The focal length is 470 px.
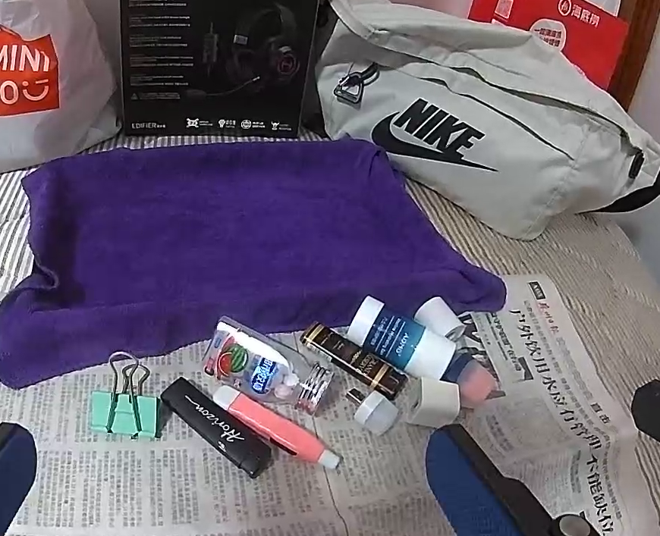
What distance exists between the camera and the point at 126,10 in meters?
0.391

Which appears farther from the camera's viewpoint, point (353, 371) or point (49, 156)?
point (49, 156)

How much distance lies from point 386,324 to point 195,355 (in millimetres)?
134

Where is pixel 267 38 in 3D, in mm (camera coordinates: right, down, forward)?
(-57, -250, 459)

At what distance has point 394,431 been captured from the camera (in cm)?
29.7

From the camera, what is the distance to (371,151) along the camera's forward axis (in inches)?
19.07

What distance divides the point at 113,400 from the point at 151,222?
7.22 inches

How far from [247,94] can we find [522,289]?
14.17 inches

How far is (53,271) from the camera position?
0.286 m

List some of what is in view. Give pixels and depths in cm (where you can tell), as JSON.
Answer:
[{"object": "bed", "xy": [642, 289]}, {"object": "headset box", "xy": [220, 40], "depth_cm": 44.7}]

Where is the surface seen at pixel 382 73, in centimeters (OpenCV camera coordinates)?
(6.8, -22.2, 50.2)

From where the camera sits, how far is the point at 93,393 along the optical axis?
0.253 m

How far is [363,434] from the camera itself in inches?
11.49

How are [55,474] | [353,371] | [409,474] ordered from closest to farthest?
1. [55,474]
2. [409,474]
3. [353,371]

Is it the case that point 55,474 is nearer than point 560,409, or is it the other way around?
point 55,474

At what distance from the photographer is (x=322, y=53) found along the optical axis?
0.514 meters

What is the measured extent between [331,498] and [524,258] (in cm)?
34.2

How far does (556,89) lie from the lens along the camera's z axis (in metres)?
0.417
